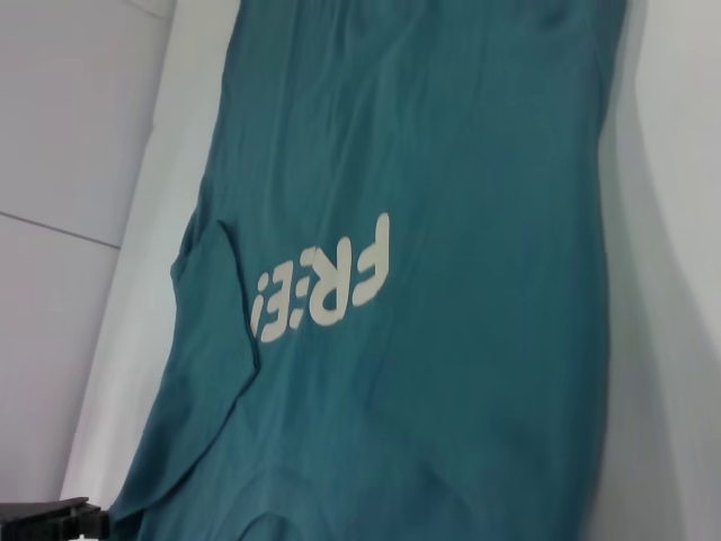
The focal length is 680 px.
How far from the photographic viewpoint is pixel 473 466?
0.865ft

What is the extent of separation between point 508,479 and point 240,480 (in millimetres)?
217

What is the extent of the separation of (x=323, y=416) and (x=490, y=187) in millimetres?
148

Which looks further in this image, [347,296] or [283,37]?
[283,37]

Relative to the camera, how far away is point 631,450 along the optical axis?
0.762 feet

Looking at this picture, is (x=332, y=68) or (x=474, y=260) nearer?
(x=474, y=260)

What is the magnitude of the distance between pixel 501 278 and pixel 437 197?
64 mm

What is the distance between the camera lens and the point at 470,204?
304 millimetres

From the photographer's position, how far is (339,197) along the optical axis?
0.407m

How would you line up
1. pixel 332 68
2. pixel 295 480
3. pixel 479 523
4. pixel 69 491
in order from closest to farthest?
pixel 479 523
pixel 295 480
pixel 332 68
pixel 69 491

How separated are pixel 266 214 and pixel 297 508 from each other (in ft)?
0.760

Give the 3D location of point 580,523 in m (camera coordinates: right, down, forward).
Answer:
(0.074, 0.087, 0.239)

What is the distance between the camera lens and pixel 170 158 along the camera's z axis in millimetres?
873

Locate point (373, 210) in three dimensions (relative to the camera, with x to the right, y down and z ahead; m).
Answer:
(0.004, -0.035, 0.373)

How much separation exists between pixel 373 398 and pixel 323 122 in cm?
22.1

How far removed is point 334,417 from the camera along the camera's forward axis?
34.8cm

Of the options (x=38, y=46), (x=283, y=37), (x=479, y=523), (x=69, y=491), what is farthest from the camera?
(x=38, y=46)

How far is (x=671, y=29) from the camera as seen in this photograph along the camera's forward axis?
25.0 centimetres

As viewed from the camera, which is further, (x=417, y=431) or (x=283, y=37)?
(x=283, y=37)

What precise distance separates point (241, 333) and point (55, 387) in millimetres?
562

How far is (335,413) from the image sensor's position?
13.69 inches

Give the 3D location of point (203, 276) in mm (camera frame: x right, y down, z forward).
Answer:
(-137, 2, 574)

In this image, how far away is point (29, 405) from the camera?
893mm
